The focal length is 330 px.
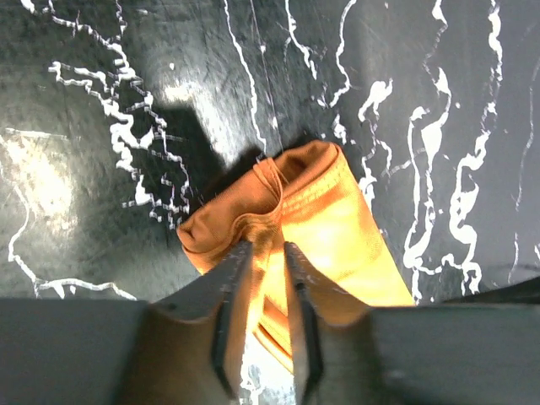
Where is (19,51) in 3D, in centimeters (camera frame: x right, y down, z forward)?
(-8.0, -4.9, 10.3)

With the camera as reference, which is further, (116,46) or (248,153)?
(248,153)

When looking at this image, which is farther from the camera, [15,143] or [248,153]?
[248,153]

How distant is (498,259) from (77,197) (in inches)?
11.42

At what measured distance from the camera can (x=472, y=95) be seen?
0.183 m

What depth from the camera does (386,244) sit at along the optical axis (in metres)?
0.201

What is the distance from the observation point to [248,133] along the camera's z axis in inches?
5.58

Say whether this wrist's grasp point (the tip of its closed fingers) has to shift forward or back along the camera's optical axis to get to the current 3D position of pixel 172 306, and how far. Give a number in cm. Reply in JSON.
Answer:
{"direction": "back", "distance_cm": 7.7}

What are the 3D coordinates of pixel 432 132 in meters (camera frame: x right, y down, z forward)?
(0.090, -0.040, 0.182)

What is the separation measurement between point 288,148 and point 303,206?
0.096 feet

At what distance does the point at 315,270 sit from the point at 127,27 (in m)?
0.104

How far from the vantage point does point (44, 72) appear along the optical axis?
0.352 ft

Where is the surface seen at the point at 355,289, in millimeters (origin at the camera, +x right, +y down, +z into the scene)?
(45, 45, 175)

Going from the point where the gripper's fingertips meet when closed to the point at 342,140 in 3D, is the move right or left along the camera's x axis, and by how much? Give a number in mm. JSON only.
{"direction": "right", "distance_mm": 37}

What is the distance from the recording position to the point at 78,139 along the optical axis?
0.388 feet

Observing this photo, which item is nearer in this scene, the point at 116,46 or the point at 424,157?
the point at 116,46

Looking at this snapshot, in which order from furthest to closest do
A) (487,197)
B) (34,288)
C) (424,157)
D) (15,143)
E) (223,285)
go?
(487,197) > (424,157) > (34,288) > (15,143) > (223,285)

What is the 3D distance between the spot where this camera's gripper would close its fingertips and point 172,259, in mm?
44

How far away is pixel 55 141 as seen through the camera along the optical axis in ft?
0.379

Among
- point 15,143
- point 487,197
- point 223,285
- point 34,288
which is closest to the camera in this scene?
point 223,285

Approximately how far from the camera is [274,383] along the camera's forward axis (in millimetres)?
210

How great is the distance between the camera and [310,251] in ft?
0.504

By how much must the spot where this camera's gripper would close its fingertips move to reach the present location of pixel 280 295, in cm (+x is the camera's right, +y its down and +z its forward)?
(0.6, 2.4, 1.1)

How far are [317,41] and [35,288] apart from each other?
0.508ft

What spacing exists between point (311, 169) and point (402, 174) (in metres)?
0.074

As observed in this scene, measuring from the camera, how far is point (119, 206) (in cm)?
13.3

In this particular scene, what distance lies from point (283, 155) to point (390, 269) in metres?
0.089
